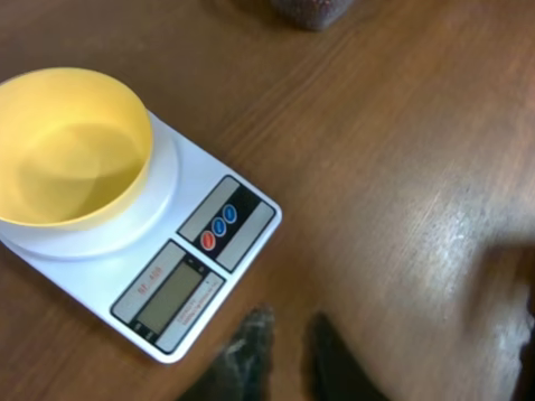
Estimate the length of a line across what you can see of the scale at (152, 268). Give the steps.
Actual size ≈ 15.1 cm
Opposite edges: (76, 298), (192, 143)
Apparent size = √((192 − 76)² + (298 − 143)²) = 194 px
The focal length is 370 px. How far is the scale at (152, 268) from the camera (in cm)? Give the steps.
Depth = focal length × actual size / apparent size = 370 × 15.1 / 194 = 28.8 cm
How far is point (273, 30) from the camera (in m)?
0.427
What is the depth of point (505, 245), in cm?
36.4
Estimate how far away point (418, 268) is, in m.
0.337
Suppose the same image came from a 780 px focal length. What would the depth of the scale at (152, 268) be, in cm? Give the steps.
Depth = focal length × actual size / apparent size = 780 × 15.1 / 194 = 60.7 cm
